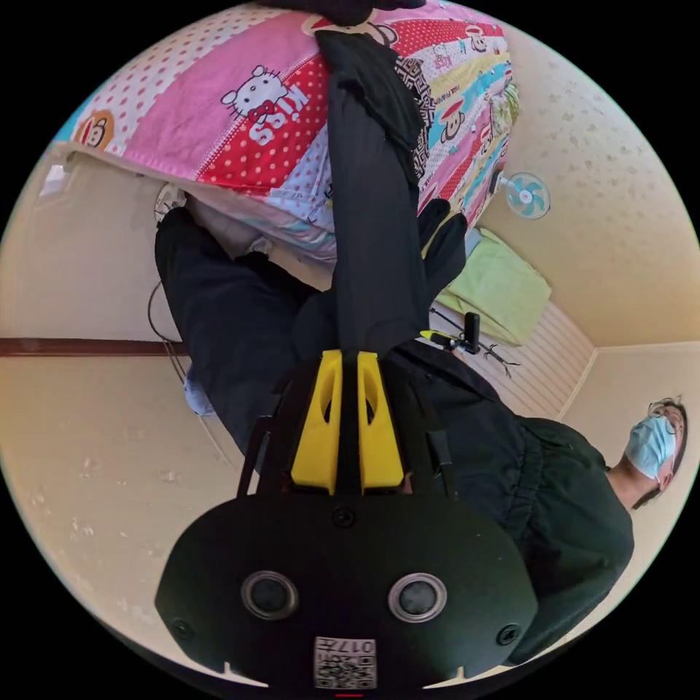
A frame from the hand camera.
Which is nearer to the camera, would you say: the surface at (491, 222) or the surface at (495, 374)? The surface at (491, 222).
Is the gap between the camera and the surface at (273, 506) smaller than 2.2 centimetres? No
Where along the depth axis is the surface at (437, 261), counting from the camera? Its depth is about 59 centimetres.
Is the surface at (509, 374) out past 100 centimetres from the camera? Yes
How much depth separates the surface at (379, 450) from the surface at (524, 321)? Estimated 164 centimetres.
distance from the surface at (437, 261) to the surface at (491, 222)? Around 185 centimetres, point to point.
